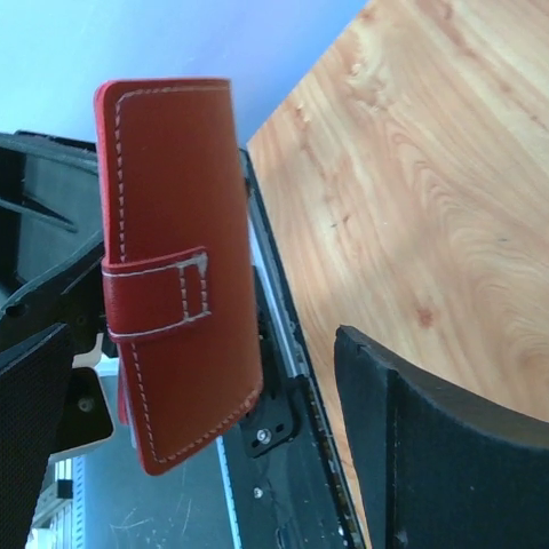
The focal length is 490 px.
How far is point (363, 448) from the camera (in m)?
0.120
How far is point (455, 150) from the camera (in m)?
0.384
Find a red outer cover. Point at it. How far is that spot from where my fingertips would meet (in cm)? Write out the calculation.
Where the fingertips would meet: pixel (203, 336), depth ≈ 14.9 cm
Red outer cover: pixel (178, 275), depth ≈ 12.9 cm
Forward = object depth - fingertip depth = 12.9 - 14.9 = -2.0 cm
Right of the fingertips ≈ -0.6 cm
Down from the fingertips ≈ -1.9 cm
Distance = √(forward² + right² + down²) = √((-2.0)² + (-0.6)² + (-1.9)²) = 2.8 cm
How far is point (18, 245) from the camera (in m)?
0.191
